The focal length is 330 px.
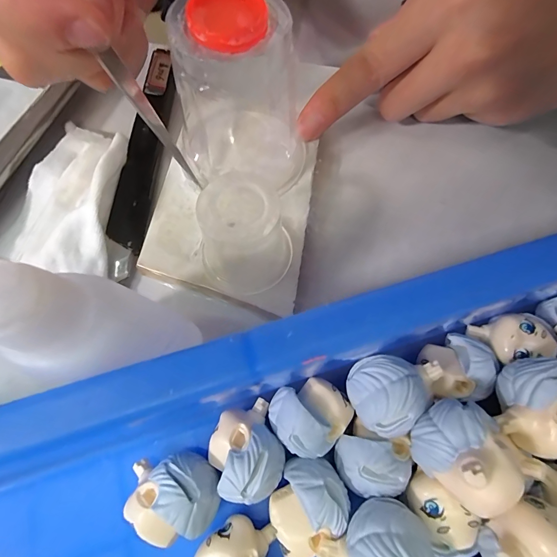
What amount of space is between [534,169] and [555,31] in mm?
71

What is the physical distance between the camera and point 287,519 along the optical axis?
97 mm

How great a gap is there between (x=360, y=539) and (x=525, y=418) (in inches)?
2.21

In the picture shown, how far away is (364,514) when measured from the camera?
9.1cm

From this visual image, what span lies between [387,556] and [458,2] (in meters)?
0.180

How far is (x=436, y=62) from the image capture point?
13.4 cm

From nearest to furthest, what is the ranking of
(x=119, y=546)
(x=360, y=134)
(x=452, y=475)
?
(x=452, y=475), (x=119, y=546), (x=360, y=134)

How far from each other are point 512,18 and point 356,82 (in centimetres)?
5.7

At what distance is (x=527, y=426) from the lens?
0.090m

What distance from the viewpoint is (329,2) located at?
0.214m

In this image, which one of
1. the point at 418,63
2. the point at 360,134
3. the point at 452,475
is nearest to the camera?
the point at 452,475

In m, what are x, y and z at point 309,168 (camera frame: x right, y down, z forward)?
(0.015, -0.053, 0.156)

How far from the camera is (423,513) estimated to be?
9.3cm

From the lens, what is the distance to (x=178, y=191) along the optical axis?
150mm

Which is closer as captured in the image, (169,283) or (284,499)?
(284,499)

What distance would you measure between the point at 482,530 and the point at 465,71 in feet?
0.519

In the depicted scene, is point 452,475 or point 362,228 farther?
point 362,228

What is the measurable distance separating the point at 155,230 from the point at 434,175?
0.468 ft

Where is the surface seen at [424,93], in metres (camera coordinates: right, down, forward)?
(0.066, -0.083, 0.146)

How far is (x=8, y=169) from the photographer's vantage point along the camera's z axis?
5.75 inches

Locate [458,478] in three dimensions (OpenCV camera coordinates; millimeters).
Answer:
(45, 50, 82)

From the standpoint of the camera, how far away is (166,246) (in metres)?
0.141
